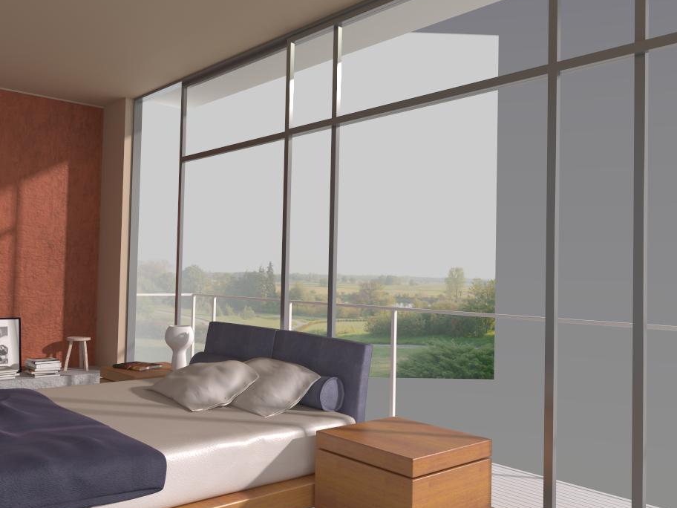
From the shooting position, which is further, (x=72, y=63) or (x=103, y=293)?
(x=103, y=293)

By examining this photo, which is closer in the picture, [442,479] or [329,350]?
[442,479]

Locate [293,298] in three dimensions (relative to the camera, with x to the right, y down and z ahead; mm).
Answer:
(-1627, 1599, 23829)

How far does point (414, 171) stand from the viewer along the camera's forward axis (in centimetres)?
2417

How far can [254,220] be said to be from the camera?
2386 cm

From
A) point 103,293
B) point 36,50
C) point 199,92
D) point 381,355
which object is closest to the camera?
point 36,50

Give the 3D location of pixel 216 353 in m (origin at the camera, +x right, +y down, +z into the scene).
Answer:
(-0.89, 0.72, 4.77)

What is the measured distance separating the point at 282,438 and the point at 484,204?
21961 mm

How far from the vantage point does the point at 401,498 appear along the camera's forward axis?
278cm

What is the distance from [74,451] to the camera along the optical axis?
2.61m

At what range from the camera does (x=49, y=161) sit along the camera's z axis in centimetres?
697

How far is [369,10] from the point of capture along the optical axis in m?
4.37

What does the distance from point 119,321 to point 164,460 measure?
4420 mm

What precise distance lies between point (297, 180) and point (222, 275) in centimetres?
437

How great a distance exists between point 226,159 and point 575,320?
21.0 m

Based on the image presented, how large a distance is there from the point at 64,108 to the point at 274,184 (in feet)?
55.4

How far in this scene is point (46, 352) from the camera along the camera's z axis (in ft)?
22.7

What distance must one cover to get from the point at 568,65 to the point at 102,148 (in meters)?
5.56

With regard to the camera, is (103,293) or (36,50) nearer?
(36,50)

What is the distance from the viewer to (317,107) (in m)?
24.1

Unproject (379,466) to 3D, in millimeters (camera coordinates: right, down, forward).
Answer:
(180, 927, 2880)

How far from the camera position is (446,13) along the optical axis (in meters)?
4.60

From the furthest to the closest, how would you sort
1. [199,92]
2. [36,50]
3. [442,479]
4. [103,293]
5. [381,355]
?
[381,355] > [103,293] > [199,92] > [36,50] > [442,479]
